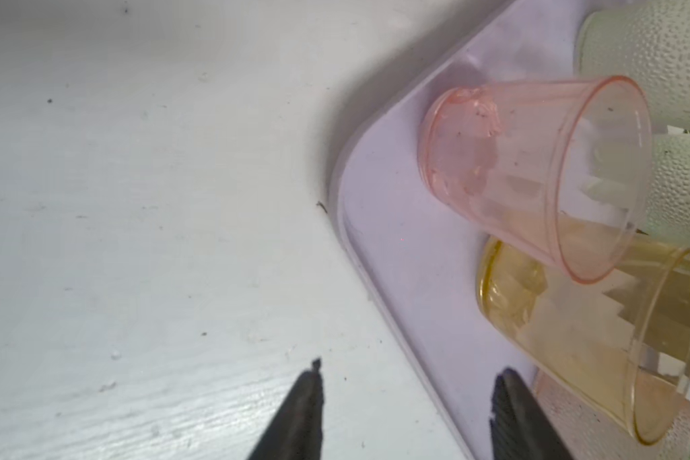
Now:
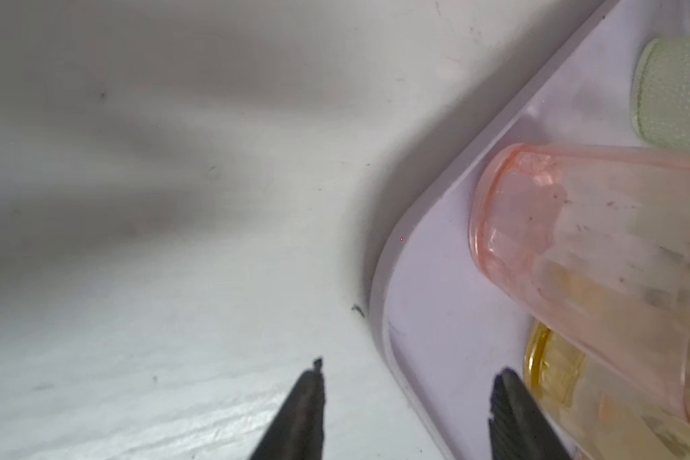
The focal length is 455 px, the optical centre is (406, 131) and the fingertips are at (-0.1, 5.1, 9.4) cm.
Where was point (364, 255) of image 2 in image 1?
[325, 161]
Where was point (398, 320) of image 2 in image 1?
[355, 219]
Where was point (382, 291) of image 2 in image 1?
[337, 187]
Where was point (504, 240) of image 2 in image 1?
[448, 165]
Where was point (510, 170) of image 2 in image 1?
[449, 105]
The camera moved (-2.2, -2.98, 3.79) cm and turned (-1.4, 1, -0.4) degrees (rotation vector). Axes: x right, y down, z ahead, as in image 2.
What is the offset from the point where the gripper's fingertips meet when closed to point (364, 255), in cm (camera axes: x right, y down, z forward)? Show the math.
Same point in image 1: (325, 161)
Lens distortion: small
Corrected for the turn = (325, 161) rotated by (1.4, -1, 0.4) degrees = (317, 149)
Disparity in y = 149 - 255 = -106 px
Pixels from centre = 149 - 131 = 18 px
Depth = (focal length * move down - pixels from centre * move ahead) / disparity = (455 * (-2.98) - 18 * 3.79) / (-106) = (-1355.9 - 68.22) / (-106) = -1424.12 / (-106) = 13.4 cm
Right of the camera ≈ -1.3 cm
Down from the camera ≈ 3.4 cm
Offset = (right, down, depth) - fingertips = (-1.3, 3.4, 13.4) - (-0.1, 5.1, 9.4) = (-1.2, -1.7, 4.0) cm
Is that point where the fingertips would close? no
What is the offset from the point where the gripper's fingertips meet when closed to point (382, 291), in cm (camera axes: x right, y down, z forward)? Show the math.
Same point in image 1: (337, 187)
Lens distortion: small
Corrected for the turn = (337, 187) rotated by (1.4, -1, 0.4) degrees = (329, 175)
Disparity in y = 175 - 291 = -116 px
Pixels from centre = 175 - 131 = 44 px
Depth = (focal length * move down - pixels from centre * move ahead) / disparity = (455 * (-2.98) - 44 * 3.79) / (-116) = (-1355.9 - 166.76) / (-116) = -1522.66 / (-116) = 13.1 cm
Right of the camera ≈ -0.7 cm
Down from the camera ≈ 4.3 cm
Offset = (right, down, depth) - fingertips = (-0.7, 4.3, 13.1) - (-0.1, 5.1, 9.4) = (-0.6, -0.8, 3.7) cm
Is that point where the fingertips would close? no
